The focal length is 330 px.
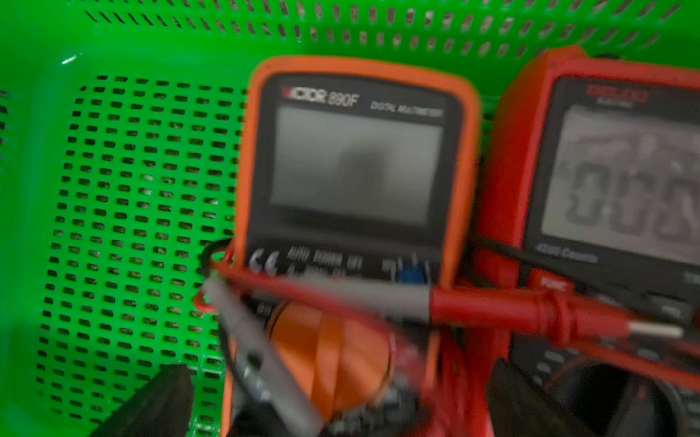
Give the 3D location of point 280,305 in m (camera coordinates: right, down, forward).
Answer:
(-0.022, 0.025, 0.105)

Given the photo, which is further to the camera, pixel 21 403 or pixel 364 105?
pixel 21 403

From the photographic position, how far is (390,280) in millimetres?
105

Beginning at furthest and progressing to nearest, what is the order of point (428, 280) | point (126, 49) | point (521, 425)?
point (126, 49) → point (428, 280) → point (521, 425)

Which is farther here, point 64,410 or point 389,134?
point 64,410

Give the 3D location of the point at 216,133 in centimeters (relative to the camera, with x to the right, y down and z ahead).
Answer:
(-6.6, -4.0, 15.8)

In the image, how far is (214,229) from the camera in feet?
0.533

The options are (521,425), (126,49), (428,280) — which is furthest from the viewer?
(126,49)

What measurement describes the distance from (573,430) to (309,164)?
0.090m

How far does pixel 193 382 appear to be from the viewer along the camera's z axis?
16.2 centimetres

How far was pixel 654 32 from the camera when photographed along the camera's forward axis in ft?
0.379

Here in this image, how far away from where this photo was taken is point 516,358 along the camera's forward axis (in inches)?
4.06

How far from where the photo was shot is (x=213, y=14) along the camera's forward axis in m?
0.132

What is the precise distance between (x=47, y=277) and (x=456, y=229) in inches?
7.82

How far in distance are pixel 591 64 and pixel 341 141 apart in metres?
0.077

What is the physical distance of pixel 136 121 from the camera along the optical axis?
163 mm

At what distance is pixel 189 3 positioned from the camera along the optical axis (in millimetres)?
128

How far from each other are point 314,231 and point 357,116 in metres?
0.038

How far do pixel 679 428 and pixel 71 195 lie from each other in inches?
9.83

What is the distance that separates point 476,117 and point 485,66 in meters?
0.050

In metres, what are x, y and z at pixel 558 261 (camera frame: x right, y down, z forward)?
(0.061, 0.012, 0.100)

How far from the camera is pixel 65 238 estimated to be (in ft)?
0.533

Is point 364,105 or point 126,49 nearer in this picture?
point 364,105
